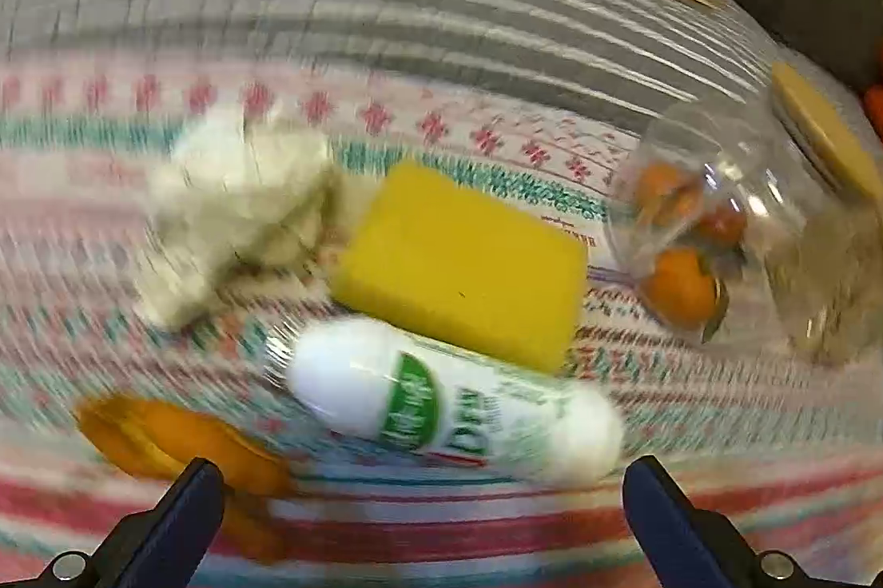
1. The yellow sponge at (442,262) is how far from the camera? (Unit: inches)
6.4 inches
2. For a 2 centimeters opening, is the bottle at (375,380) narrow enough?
no
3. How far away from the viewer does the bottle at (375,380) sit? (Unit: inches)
5.5 inches
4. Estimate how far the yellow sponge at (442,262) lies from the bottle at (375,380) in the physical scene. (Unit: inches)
1.9 inches
